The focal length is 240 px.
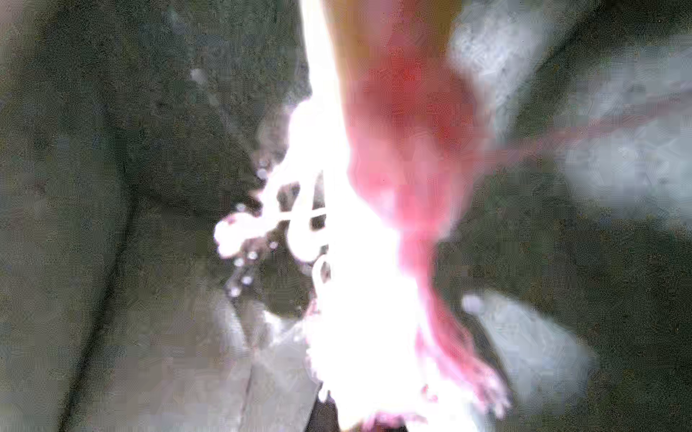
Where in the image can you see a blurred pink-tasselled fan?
(408, 149)

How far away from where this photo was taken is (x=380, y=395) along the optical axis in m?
0.071
